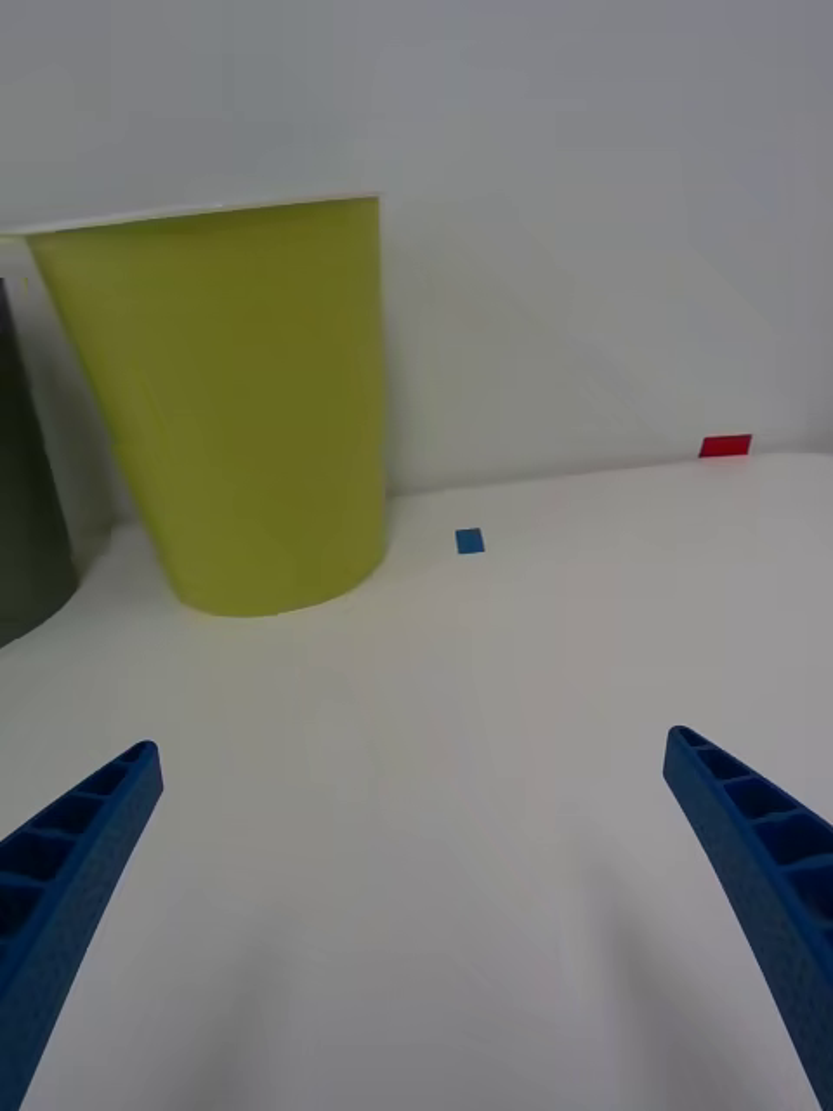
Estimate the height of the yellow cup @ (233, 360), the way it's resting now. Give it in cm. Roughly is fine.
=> 22 centimetres.
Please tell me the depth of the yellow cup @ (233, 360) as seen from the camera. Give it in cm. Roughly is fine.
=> 35 centimetres.
